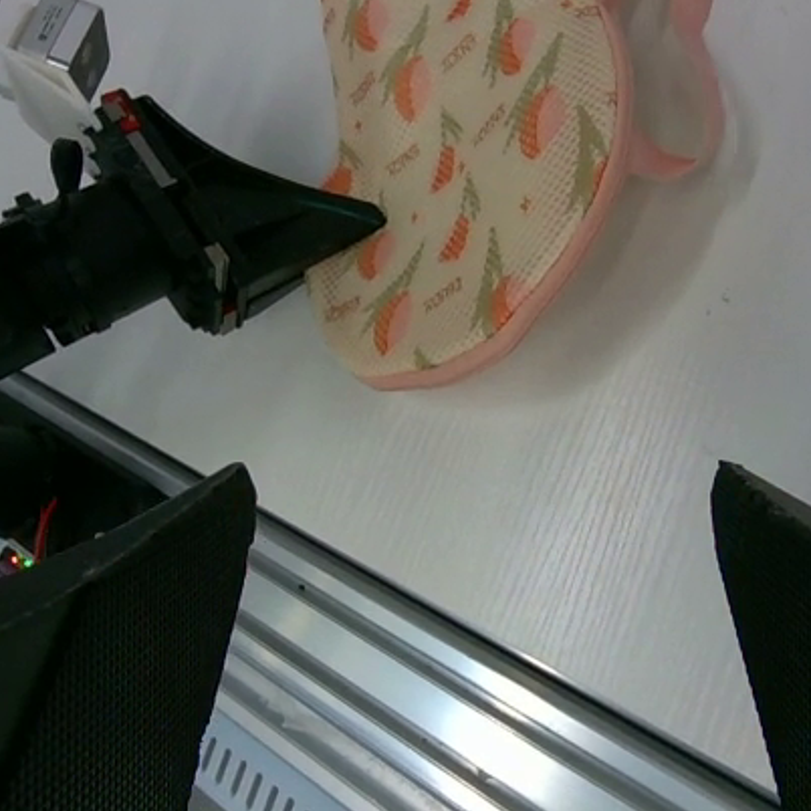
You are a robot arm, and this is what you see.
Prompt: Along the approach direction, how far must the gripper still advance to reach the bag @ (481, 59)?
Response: ~0.249 m

